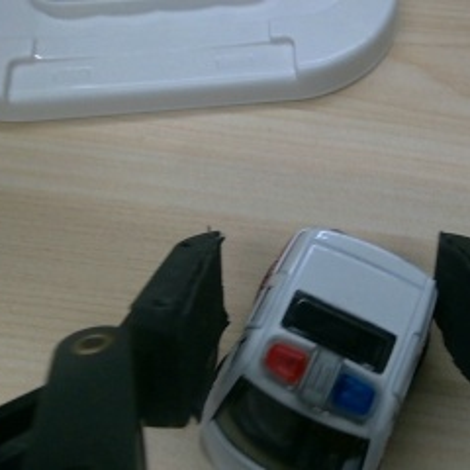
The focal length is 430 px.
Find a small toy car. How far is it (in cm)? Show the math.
Location: (318, 367)
Endpoints: (242, 335), (402, 399)
Size in the image = sqrt((402 - 242)**2 + (399 - 335)**2) = 172 px
True size ~ 3.2 cm
Depth = focal length * true size / size in the image = 430 * 3.2 / 172 = 8.0 cm
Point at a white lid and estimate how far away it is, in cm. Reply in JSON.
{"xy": [30, 59], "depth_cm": 14.1}
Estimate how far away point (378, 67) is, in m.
0.148
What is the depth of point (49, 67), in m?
0.139
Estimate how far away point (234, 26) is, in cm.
14.2
